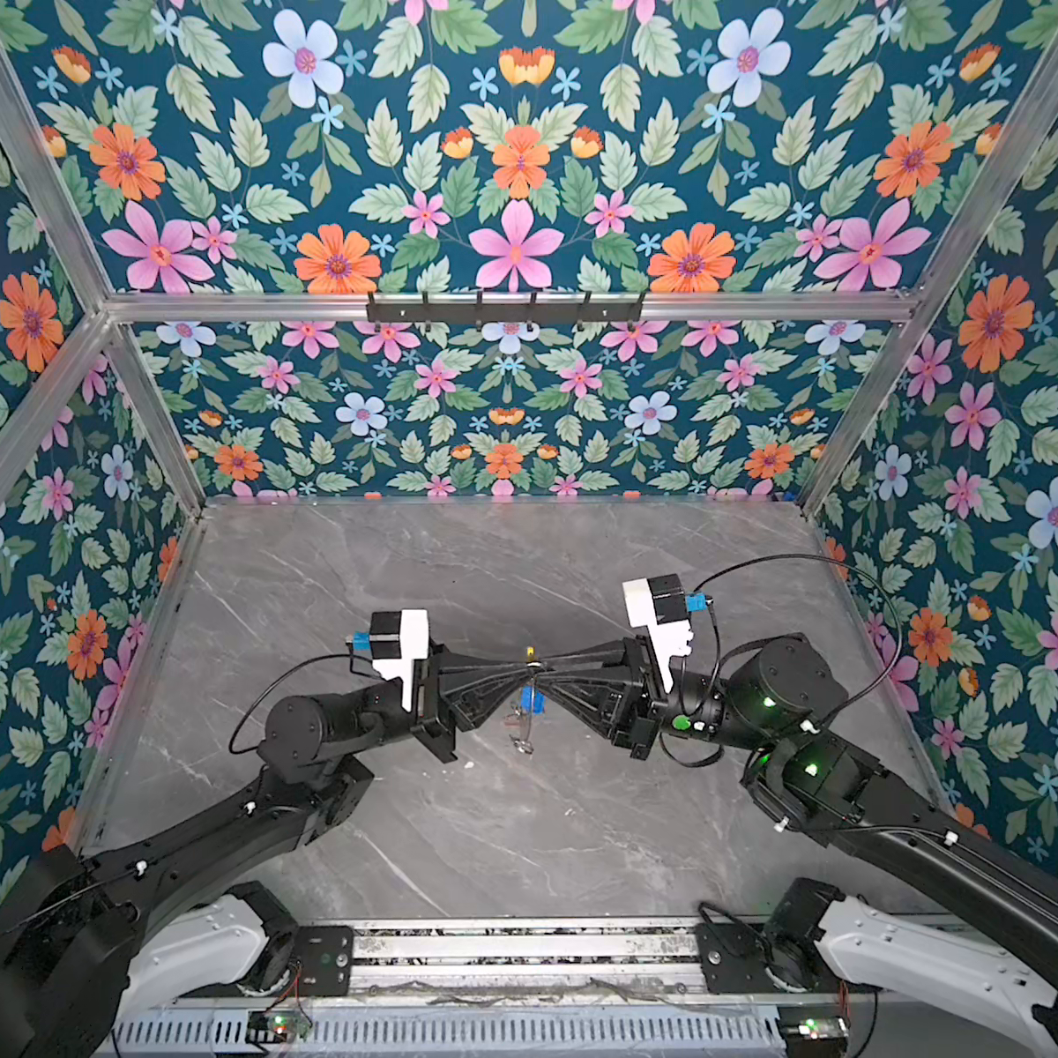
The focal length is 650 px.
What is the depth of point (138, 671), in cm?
105.9
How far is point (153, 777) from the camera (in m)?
0.900
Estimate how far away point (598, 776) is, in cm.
89.9
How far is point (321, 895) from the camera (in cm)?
80.9
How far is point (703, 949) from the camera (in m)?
0.759
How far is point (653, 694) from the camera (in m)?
0.528
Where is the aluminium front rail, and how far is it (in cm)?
(576, 967), 76.0 cm
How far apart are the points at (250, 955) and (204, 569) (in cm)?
67.6
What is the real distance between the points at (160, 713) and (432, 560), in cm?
49.0
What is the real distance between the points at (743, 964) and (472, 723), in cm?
47.6
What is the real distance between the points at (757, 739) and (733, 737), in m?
0.027
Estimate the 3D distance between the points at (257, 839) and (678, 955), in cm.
54.0
